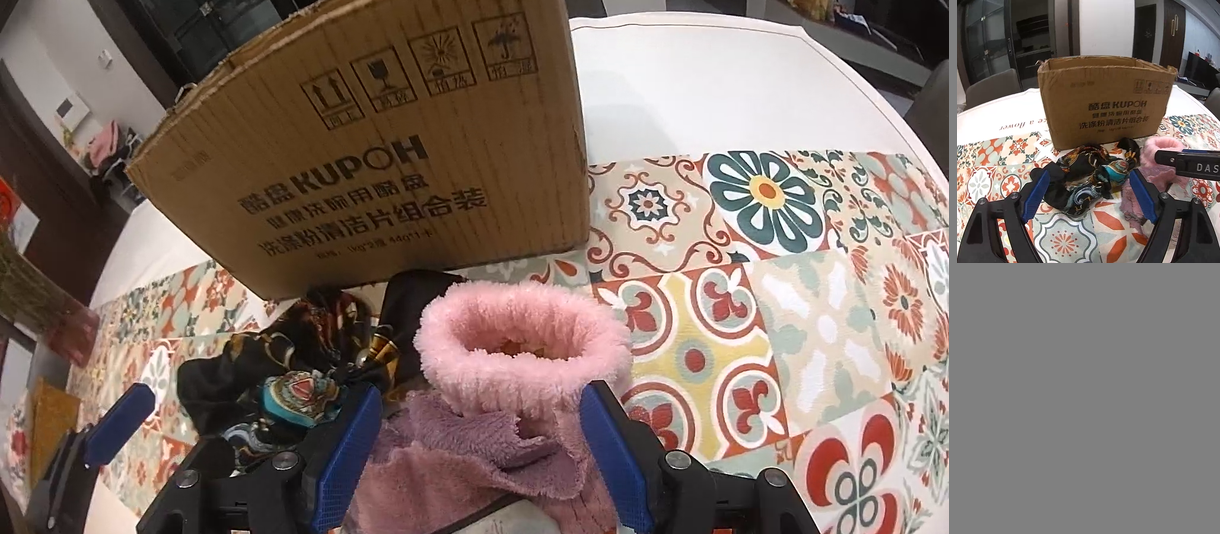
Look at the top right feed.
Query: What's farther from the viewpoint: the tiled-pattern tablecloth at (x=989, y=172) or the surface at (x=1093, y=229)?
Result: the tiled-pattern tablecloth at (x=989, y=172)
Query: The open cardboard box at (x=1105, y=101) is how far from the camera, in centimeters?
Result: around 18.3 centimeters
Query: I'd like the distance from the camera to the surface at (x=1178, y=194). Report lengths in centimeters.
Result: around 14.1 centimeters
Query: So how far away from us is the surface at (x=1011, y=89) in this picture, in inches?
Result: around 19.7 inches
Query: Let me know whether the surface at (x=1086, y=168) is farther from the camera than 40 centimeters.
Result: no
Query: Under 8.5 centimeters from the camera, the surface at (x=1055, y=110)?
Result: no
